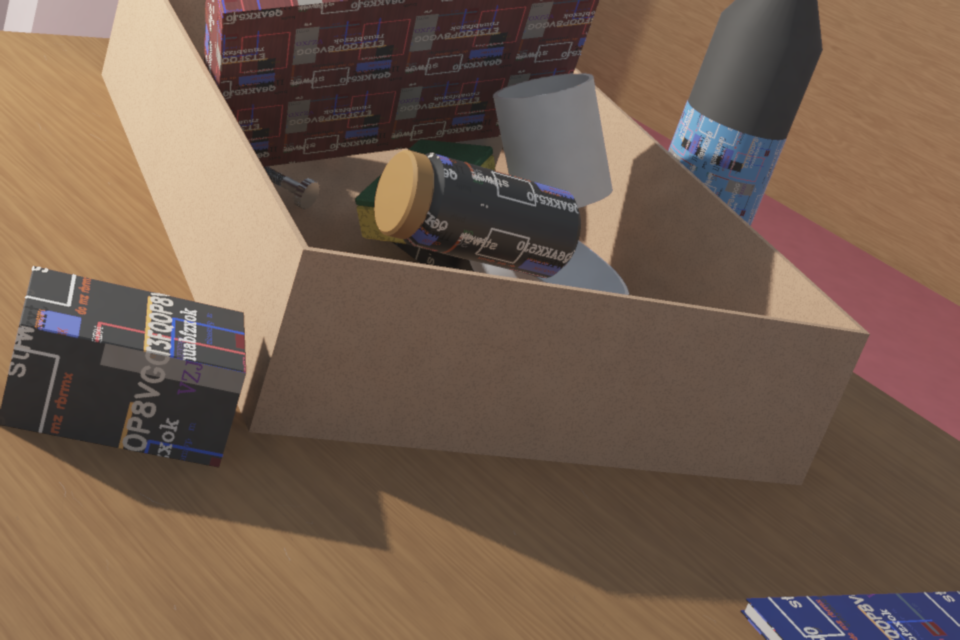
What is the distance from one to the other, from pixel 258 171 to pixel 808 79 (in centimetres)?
53.1

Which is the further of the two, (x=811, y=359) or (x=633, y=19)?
(x=633, y=19)

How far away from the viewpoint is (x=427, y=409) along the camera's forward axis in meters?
0.988

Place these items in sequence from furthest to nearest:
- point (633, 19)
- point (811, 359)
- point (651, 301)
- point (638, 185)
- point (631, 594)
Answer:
point (633, 19), point (638, 185), point (811, 359), point (651, 301), point (631, 594)

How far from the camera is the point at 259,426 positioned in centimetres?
95.3

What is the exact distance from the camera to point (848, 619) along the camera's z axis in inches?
37.60

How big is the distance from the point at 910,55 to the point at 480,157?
117.08 inches

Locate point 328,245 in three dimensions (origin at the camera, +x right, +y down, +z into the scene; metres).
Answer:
(-0.115, -0.057, 1.241)

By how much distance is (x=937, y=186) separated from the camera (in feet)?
12.861

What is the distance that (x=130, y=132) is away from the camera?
4.315 feet

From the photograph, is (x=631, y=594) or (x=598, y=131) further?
(x=598, y=131)

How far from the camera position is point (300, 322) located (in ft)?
3.046

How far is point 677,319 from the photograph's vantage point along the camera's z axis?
3.345ft

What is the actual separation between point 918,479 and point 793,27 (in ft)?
1.215

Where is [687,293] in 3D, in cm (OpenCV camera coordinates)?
(16.3, -2.1, 127.6)

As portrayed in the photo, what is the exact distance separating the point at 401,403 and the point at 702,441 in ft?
0.718

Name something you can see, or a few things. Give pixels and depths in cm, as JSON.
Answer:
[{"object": "mug", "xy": [555, 135], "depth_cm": 116.8}, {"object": "jar", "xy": [477, 214], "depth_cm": 103.1}]

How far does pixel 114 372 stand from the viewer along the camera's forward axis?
870 millimetres
